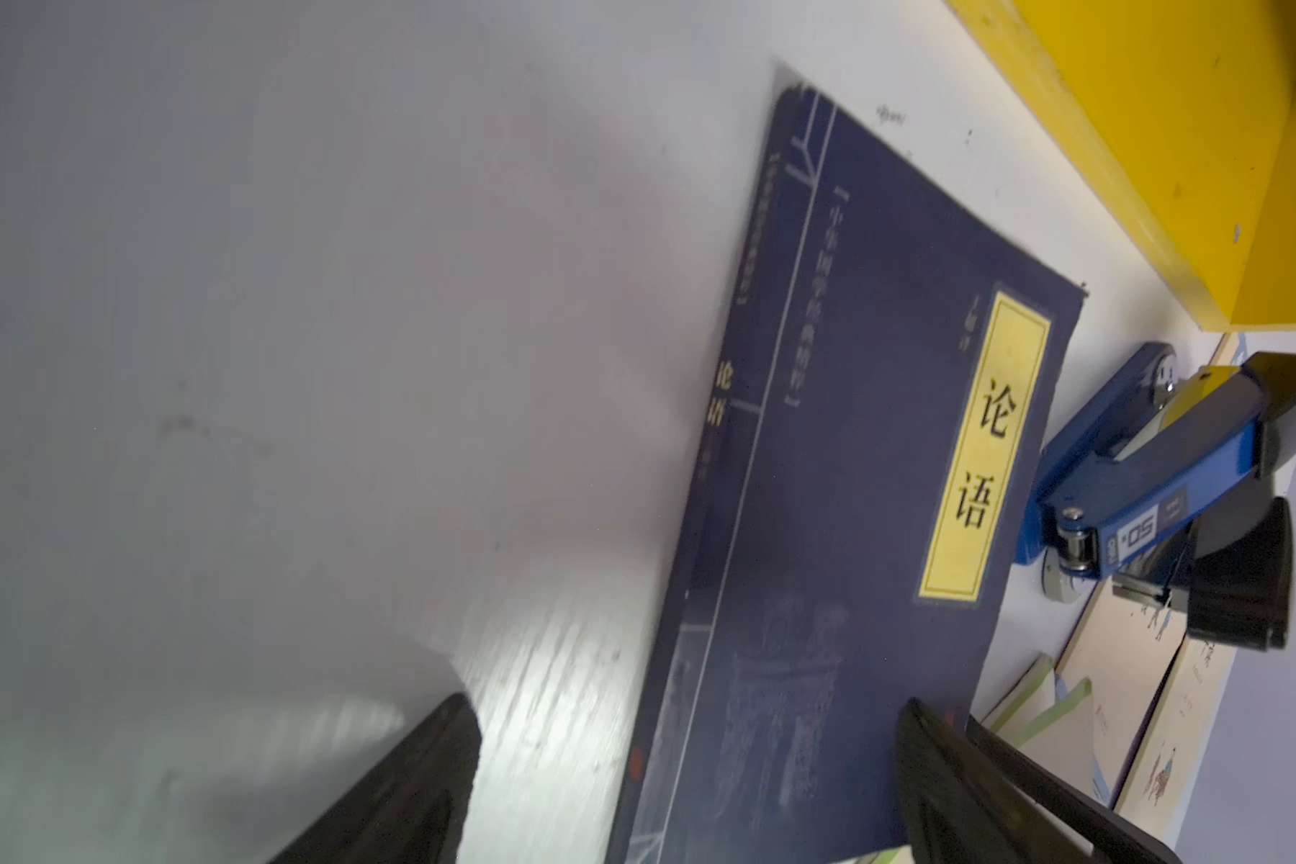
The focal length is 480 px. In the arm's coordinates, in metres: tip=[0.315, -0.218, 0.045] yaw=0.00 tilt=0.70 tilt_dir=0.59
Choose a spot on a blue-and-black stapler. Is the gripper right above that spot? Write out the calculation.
Blue-and-black stapler: at (1122, 479)
Where the gripper would land: (627, 660)
Offset right in the picture ≈ 0.191 m
Offset up in the picture ≈ 0.027 m
Picture right, in the arm's axes = (cos(yaw), sin(yaw)) = (cos(0.00), sin(0.00)) = (1.000, 0.000)
Picture up, in the arm's axes = (-sin(yaw), cos(yaw)) = (0.000, 1.000)
Move = offset right × picture right + offset up × picture up = 0.191 × (1.000, 0.000) + 0.027 × (0.000, 1.000) = (0.191, 0.027) m
Target = tip + move = (0.315, -0.218) + (0.191, 0.027) = (0.506, -0.191) m
Length of the move = √(0.191² + 0.027²) = 0.193 m
Lined up (within 0.02 m)? 0.193 ≥ 0.02, so no
